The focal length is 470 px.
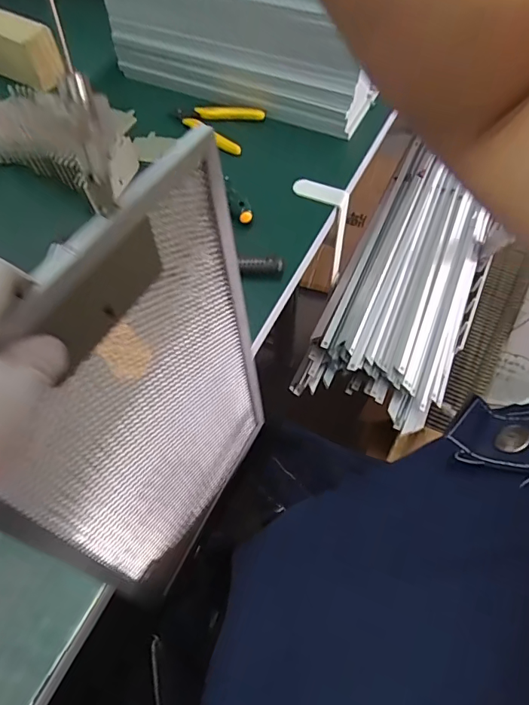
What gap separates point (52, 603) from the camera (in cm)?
34.4

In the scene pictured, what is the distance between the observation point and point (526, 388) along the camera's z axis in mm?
747

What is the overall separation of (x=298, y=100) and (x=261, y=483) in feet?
1.463

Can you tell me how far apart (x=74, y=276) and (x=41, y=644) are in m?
0.273

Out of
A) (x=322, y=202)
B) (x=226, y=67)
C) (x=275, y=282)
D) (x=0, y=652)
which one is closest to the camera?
(x=0, y=652)

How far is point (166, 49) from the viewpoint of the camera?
607 millimetres

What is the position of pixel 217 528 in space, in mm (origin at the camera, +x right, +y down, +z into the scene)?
(-39, 144, 387)

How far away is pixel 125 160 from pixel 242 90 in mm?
184

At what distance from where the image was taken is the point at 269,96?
0.587 meters

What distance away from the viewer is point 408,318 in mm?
540

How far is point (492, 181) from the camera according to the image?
22.2 centimetres

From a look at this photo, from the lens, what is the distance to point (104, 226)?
21.2 cm

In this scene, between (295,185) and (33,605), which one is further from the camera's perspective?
(295,185)

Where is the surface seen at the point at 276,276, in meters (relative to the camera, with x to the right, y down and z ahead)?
(0.012, -0.077, 0.474)

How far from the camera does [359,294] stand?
545 millimetres

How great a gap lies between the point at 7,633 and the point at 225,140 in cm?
52.2

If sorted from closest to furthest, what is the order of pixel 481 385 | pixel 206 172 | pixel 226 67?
pixel 206 172
pixel 226 67
pixel 481 385

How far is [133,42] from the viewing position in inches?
24.24

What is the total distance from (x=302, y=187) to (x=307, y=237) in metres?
0.057

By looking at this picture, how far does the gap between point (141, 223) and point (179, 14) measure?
483mm

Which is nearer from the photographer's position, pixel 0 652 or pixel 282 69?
pixel 0 652

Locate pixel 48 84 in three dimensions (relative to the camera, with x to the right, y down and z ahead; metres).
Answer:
(-0.290, -0.360, 0.635)
